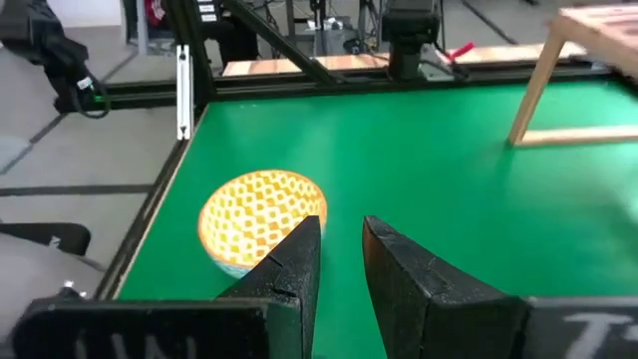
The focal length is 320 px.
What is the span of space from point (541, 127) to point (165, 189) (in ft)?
1.74

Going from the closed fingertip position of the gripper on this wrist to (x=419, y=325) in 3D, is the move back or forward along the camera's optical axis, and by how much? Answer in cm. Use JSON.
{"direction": "back", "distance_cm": 4.3}

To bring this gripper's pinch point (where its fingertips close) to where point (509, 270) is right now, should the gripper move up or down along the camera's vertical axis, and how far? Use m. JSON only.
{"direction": "down", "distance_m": 0.068}

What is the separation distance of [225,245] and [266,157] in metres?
0.17

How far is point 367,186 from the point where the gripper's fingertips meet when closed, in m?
0.30

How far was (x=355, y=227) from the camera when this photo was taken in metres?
0.35

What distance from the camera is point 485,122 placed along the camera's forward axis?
489mm

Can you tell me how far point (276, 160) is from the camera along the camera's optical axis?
1.478 ft

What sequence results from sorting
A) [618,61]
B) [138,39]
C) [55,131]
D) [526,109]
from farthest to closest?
[55,131]
[138,39]
[526,109]
[618,61]

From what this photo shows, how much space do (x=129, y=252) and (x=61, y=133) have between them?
2230mm

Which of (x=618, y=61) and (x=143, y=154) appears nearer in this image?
(x=618, y=61)

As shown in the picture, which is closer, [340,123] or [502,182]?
[502,182]

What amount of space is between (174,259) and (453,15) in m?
3.74

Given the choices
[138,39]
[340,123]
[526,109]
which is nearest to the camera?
[526,109]

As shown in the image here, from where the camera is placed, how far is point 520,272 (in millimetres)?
302

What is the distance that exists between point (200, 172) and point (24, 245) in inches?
18.14

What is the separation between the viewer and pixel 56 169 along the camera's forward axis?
176.0cm

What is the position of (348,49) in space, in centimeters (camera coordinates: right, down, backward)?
(22.7, -95.0, -238.8)

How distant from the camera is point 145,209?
1.297 feet

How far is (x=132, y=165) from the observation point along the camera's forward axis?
175.3cm

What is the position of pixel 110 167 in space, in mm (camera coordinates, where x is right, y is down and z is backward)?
(-1118, -65, -1749)

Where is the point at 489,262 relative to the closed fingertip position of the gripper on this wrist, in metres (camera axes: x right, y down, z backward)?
(0.155, 0.062, -0.203)

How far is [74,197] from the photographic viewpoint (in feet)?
5.17

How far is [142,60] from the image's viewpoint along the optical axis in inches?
106.68

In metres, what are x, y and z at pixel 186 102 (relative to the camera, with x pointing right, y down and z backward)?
(-0.206, -0.121, -0.514)

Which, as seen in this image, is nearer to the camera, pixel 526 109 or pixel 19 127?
pixel 526 109

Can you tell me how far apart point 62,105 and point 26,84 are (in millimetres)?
2863
